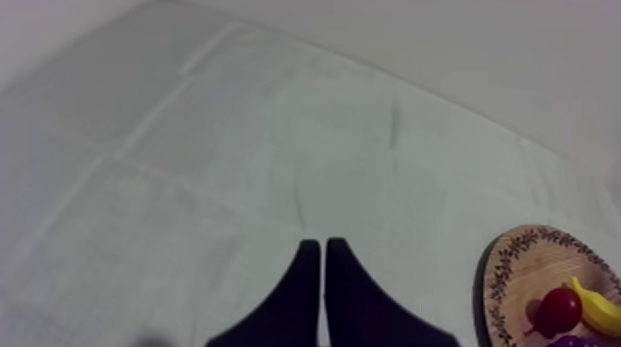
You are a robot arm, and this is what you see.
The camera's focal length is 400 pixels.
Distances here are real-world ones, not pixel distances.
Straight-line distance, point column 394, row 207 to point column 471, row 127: 280 mm.
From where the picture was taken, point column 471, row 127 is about 614 mm away.
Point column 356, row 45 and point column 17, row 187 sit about 556 mm from each other.
